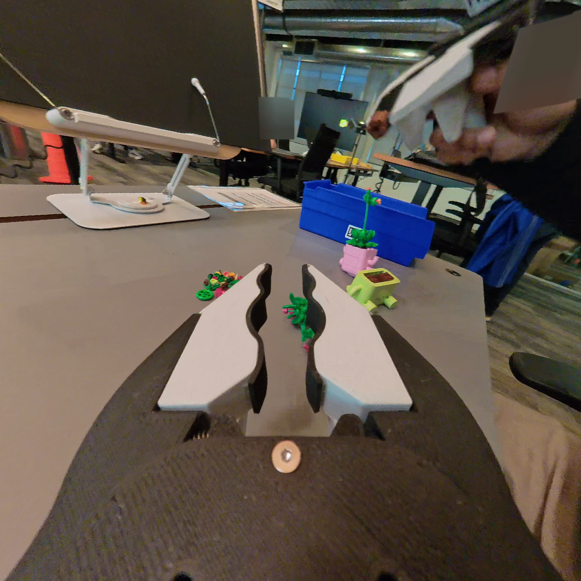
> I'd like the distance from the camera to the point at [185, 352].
It's 7.8 cm away.
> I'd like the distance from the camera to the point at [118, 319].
It's 22.6 cm away.
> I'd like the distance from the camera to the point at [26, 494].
It's 12.0 cm away.
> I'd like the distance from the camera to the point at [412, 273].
It's 50.5 cm away.
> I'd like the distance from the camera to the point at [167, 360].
It's 7.6 cm away.
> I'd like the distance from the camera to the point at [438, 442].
It's 5.6 cm away.
